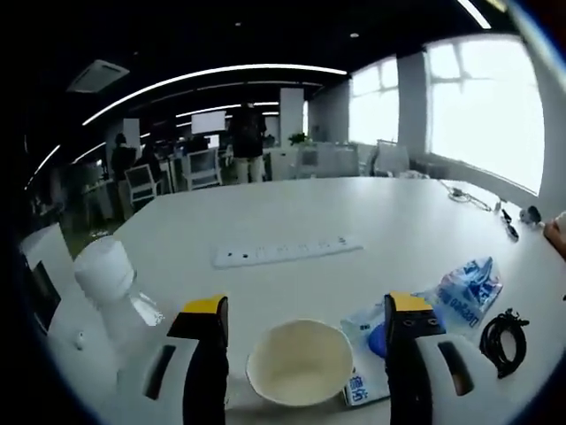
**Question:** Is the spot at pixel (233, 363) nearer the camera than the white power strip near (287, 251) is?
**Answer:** Yes.

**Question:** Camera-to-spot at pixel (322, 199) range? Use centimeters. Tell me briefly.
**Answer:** Close to 63.0 cm.

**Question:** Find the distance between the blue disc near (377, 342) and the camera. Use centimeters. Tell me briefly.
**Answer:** 16.3 cm from the camera.

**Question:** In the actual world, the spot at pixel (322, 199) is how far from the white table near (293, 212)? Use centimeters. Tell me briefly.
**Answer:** About 14.9 cm, straight-line.

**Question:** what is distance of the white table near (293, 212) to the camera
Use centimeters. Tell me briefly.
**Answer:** 52.4 cm from the camera.

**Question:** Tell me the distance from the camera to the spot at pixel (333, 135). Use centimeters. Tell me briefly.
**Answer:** It's roughly 478.4 cm from the lens.

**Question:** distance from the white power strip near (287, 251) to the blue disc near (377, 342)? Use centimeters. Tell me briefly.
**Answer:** It comes to 23.4 cm.

